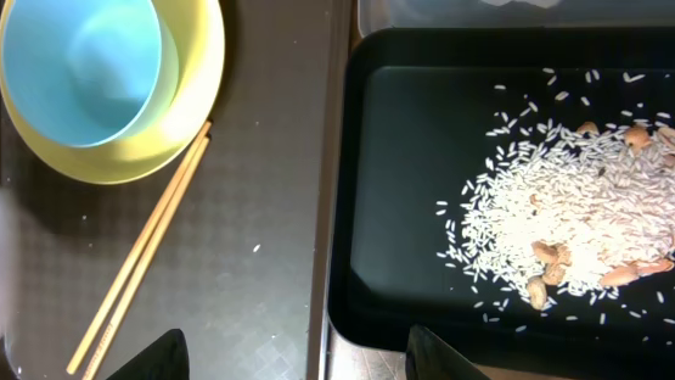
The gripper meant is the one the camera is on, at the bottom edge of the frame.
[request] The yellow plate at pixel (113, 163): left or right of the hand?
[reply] Left.
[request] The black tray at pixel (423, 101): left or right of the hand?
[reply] Right.
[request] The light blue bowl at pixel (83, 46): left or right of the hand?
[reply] Left.
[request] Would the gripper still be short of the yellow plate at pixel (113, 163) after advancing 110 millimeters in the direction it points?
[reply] Yes.
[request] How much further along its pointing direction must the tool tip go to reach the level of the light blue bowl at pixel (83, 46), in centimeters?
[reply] 25.4 centimeters.
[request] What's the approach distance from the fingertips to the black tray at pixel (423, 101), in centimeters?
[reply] 19.2 centimeters.
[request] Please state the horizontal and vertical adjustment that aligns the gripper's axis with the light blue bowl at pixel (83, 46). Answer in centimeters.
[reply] Left: 16.0 centimeters, then up: 6.6 centimeters.
